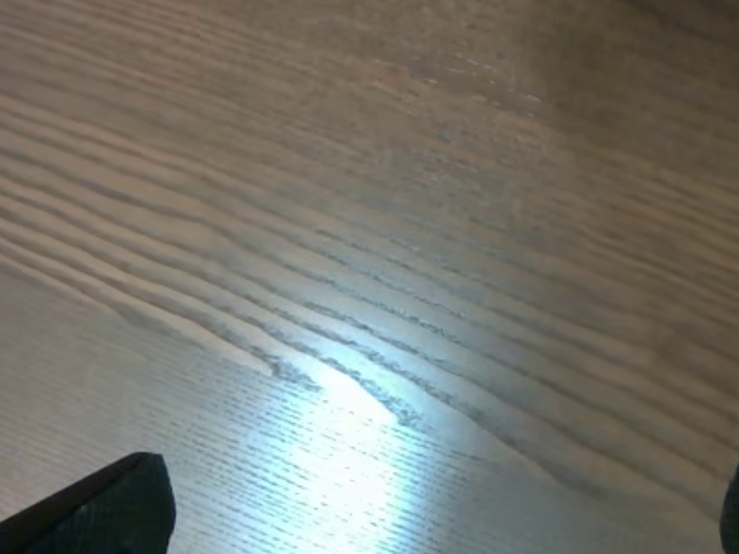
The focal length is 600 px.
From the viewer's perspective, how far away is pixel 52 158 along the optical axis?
291 millimetres

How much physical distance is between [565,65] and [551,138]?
0.028m

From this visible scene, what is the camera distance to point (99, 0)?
27.3cm

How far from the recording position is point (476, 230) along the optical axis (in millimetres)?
246

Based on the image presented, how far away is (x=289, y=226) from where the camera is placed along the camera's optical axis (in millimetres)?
267

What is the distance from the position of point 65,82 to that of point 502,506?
271 mm

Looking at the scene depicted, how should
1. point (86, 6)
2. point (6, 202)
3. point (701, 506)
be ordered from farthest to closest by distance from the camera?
1. point (6, 202)
2. point (86, 6)
3. point (701, 506)

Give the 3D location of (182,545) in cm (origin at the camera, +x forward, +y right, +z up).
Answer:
(30.8, -9.1, -13.2)

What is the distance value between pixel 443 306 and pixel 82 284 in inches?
6.70

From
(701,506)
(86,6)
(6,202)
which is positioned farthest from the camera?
(6,202)

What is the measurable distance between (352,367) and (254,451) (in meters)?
0.065

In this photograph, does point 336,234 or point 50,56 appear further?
point 50,56

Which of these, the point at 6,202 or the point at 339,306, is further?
the point at 6,202

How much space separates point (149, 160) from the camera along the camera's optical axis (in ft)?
0.916

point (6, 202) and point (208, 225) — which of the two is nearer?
point (208, 225)

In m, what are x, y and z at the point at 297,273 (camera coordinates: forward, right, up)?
(0.270, -0.031, 0.002)

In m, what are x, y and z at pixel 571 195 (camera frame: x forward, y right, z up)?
(0.234, 0.081, 0.033)

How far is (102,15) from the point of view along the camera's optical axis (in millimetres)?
274

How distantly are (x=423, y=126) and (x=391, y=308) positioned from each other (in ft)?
0.254

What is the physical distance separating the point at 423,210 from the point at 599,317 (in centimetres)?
8.5

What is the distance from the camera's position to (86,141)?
286 mm

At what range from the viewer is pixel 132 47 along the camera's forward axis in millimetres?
272

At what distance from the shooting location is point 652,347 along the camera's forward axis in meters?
0.235
